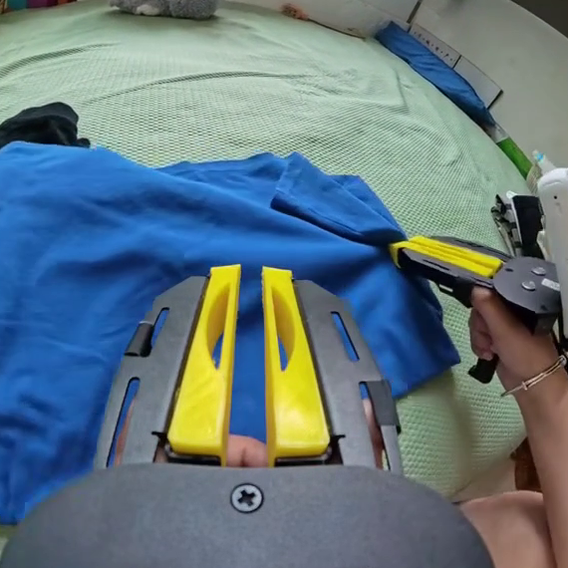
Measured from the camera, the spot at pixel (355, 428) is 66 millimeters away.
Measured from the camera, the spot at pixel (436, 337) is 272 millimeters away.
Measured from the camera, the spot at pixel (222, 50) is 495 millimeters away.
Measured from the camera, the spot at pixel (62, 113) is 194 millimeters away.
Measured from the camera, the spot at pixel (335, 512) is 44 millimeters away.
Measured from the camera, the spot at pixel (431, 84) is 883 millimeters away.
